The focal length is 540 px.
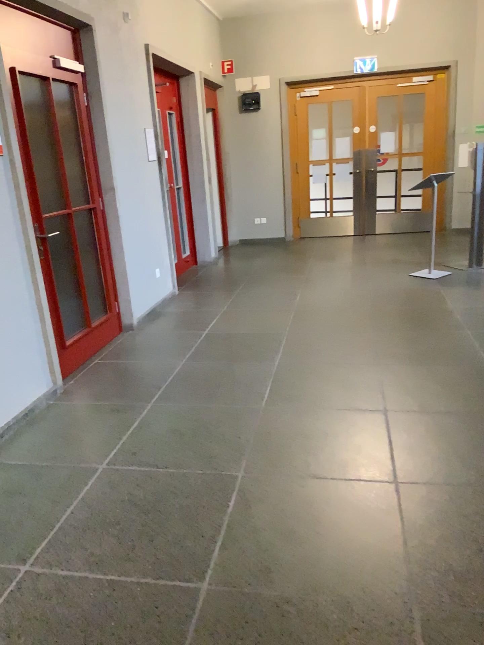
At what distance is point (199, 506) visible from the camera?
2258 millimetres

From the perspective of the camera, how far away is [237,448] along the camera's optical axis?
105 inches

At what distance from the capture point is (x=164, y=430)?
2.90 meters

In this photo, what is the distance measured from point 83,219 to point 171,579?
286 centimetres

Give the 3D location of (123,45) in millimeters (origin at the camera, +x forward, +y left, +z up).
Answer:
(4586, 1006, 2316)

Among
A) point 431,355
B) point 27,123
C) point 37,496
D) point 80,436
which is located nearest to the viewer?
point 37,496

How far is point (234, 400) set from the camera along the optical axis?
3.21 m

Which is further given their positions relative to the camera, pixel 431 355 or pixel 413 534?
pixel 431 355

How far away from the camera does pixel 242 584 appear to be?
1.83m

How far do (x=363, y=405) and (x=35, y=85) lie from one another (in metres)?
2.75

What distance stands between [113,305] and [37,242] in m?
1.31

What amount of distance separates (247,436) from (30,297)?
5.02 feet

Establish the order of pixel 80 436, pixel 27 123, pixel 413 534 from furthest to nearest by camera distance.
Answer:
pixel 27 123
pixel 80 436
pixel 413 534

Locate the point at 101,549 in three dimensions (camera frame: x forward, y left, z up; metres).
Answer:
(2.04, 0.53, -0.89)

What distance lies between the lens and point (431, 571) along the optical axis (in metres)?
1.83

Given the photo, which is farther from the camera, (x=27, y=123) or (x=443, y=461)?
(x=27, y=123)

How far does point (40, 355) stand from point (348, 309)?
2.66 meters

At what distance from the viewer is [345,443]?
8.73 ft

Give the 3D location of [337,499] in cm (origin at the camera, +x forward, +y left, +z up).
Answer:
(224, -41, -77)

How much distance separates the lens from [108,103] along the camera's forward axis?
436 centimetres

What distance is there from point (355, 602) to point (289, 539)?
14.4 inches

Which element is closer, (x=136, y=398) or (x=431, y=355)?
(x=136, y=398)

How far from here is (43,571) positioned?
1.94m
